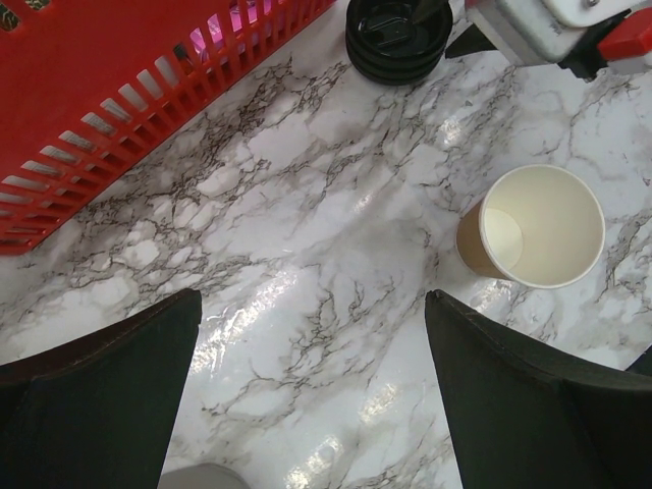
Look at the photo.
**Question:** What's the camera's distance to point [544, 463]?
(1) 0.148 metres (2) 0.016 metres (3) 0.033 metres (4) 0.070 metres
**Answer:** 4

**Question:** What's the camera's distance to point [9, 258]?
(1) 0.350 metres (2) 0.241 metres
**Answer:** 1

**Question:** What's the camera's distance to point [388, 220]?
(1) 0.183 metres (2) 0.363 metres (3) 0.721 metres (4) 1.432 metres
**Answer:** 2

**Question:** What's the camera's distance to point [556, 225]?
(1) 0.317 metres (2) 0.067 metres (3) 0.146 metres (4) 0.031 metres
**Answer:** 1

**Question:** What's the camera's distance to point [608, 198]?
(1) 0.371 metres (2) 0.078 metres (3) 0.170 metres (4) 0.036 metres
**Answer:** 1

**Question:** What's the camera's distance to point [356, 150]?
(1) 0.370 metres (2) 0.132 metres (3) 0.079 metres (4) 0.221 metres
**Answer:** 1

